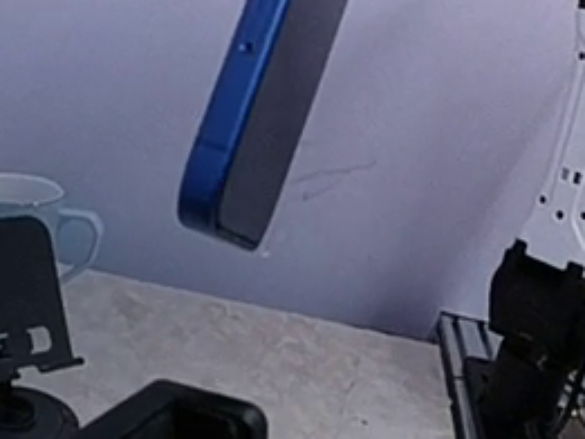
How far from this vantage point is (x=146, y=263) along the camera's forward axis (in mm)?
854

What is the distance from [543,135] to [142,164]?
16.39 inches

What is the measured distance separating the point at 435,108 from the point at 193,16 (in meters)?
0.258

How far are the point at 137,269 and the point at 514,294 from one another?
1.435ft

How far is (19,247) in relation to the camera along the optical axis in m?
0.463

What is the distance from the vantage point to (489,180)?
0.801m

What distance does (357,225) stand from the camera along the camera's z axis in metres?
0.825

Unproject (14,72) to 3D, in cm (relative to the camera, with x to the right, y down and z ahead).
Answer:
(-29.4, -16.2, 80.7)

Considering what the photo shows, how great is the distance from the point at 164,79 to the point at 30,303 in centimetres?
38.7

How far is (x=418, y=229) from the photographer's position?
2.695 ft

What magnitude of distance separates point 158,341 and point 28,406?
171 mm

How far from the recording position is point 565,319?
1.828 ft

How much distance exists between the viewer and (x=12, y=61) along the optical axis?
31.63 inches

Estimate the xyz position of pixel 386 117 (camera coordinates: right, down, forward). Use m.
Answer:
(0.095, -0.103, 0.794)

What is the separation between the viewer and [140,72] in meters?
0.797

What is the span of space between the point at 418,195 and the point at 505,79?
0.150 meters

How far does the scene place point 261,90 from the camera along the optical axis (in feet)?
0.461

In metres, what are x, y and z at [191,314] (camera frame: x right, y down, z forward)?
(-0.092, 0.087, 0.717)
